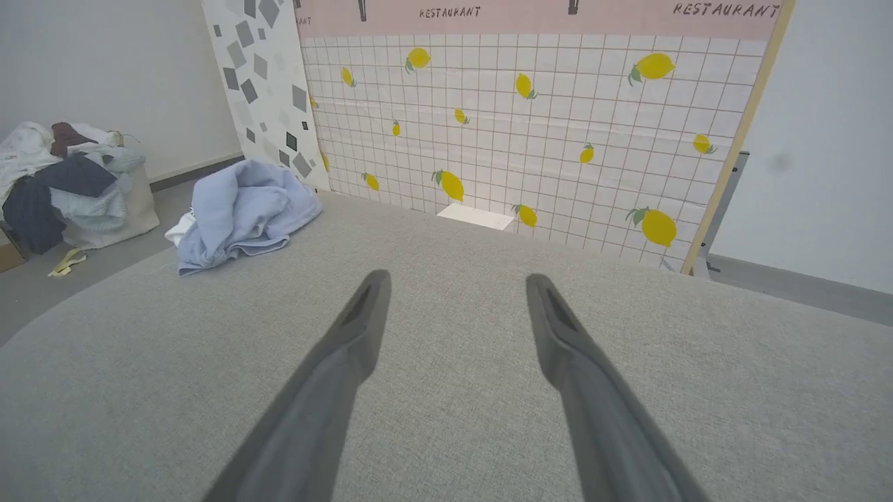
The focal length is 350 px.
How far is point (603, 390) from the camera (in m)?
0.068
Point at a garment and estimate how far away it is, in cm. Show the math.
Location: (240, 213)
Endpoints: (225, 167), (256, 254)
Span in pixels = √((256 − 225)² + (254 − 167)²) = 92 px
Actual span ≈ 12.3 cm
Depth = focal length × actual span ÷ span in pixels = 350 × 12.3 ÷ 92 = 46.8 cm
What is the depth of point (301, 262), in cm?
43.2
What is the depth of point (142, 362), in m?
0.315
